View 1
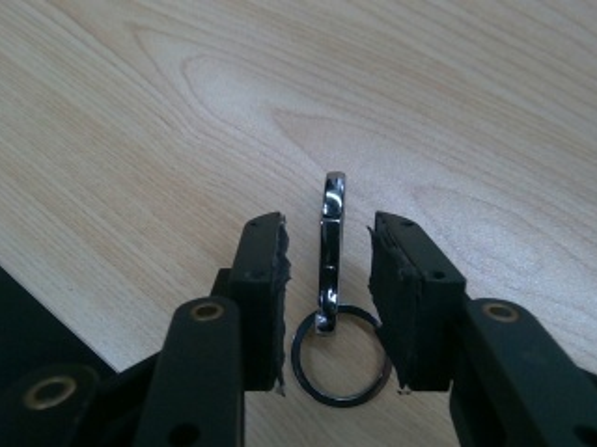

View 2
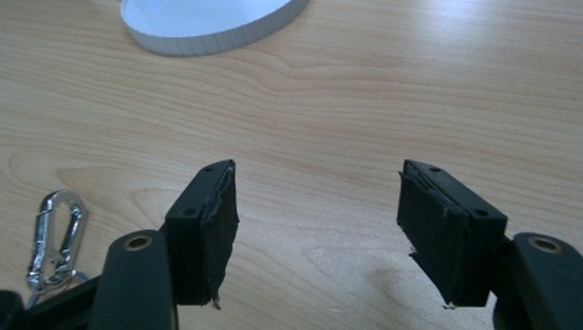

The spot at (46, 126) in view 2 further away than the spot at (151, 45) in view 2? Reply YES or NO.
NO
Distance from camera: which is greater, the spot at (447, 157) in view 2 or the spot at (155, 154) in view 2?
The spot at (155, 154) in view 2
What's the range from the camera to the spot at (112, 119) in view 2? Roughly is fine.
0.21 m
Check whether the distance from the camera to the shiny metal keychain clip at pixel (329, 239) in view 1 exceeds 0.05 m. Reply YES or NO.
YES
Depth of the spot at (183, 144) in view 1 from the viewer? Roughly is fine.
0.15 m
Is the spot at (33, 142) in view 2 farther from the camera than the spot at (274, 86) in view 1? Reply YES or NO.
YES
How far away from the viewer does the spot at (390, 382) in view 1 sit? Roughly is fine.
0.12 m
